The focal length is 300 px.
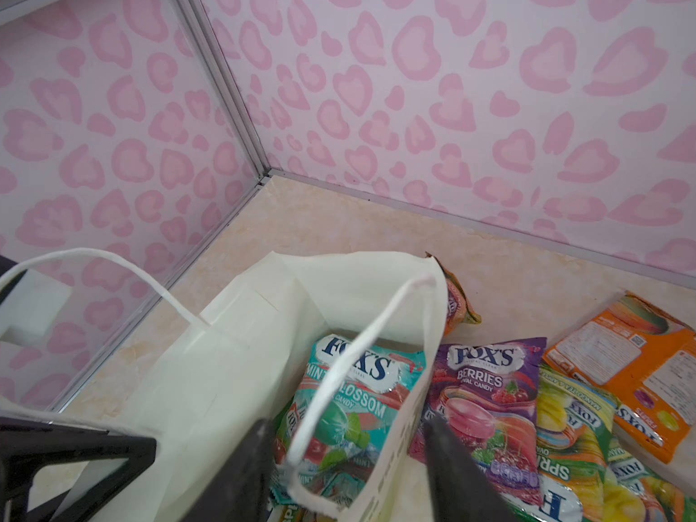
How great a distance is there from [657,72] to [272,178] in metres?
0.643

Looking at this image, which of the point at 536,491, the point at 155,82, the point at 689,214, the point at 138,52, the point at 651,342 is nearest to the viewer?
the point at 536,491

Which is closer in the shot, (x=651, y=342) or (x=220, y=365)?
(x=220, y=365)

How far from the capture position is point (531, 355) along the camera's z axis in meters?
0.353

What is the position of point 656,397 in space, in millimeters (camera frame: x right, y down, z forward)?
(326, 134, 323)

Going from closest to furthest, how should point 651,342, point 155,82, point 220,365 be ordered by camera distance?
point 220,365 → point 651,342 → point 155,82

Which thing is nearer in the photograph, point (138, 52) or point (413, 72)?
point (413, 72)

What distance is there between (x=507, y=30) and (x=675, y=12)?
14.1 cm

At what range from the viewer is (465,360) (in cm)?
38.4

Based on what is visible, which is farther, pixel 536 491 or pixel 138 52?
pixel 138 52

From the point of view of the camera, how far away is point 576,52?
334 millimetres

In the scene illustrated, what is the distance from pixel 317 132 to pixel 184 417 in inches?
20.88

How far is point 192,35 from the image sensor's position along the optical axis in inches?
21.69

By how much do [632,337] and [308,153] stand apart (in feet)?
1.993

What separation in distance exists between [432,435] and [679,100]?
1.459ft

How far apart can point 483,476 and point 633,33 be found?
0.430 m

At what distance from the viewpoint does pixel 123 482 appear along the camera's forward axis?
0.590 feet

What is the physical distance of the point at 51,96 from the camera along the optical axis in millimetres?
430

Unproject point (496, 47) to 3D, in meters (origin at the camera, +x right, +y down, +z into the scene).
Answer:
(0.179, -0.240, 0.368)

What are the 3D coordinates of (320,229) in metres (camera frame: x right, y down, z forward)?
(-0.055, -0.058, 0.598)

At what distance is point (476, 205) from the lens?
54.1 centimetres

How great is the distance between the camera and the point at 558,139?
1.323 ft

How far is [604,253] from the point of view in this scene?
0.479m
